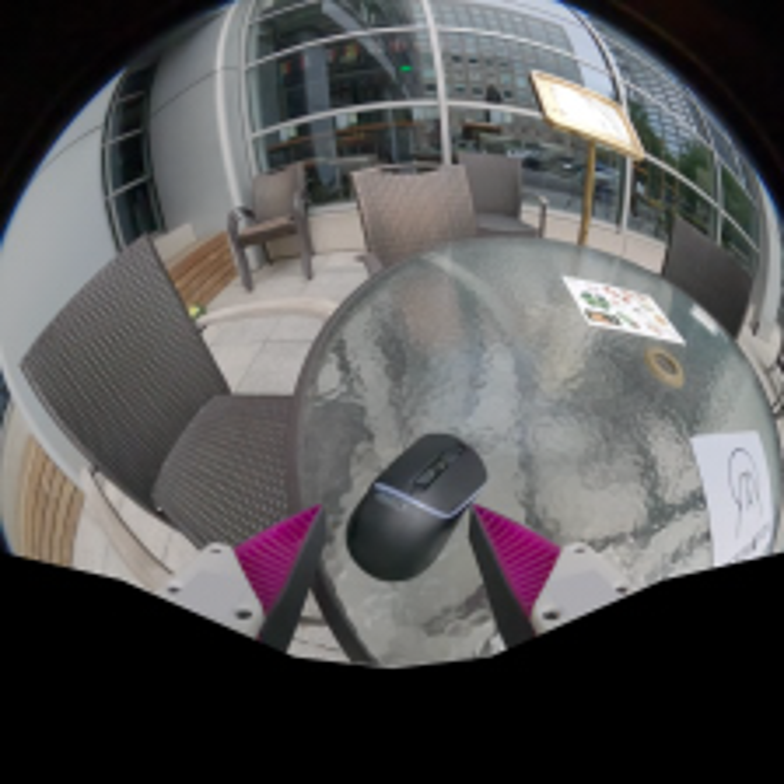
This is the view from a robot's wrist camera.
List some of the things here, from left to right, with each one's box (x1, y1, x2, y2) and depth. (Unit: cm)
- wooden bench: [168, 231, 238, 304]; 212.5 cm
- brown wicker chair: [228, 164, 312, 290]; 217.7 cm
- black computer mouse: [346, 434, 486, 581]; 17.5 cm
- brown wicker chair: [354, 164, 476, 273]; 104.0 cm
- brown wicker chair: [458, 150, 550, 238]; 181.0 cm
- colorful printed sheet: [564, 276, 686, 343]; 38.2 cm

